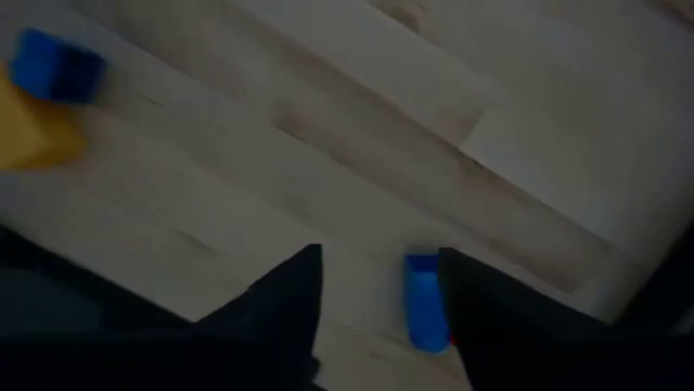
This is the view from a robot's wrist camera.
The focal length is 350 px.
**Question:** Can you tell me the distance from the gripper's fingers to the small blue plastic brick, in centimeters? Reply in plain English.
**Answer:** The fingertips are 11.6 cm from the small blue plastic brick.

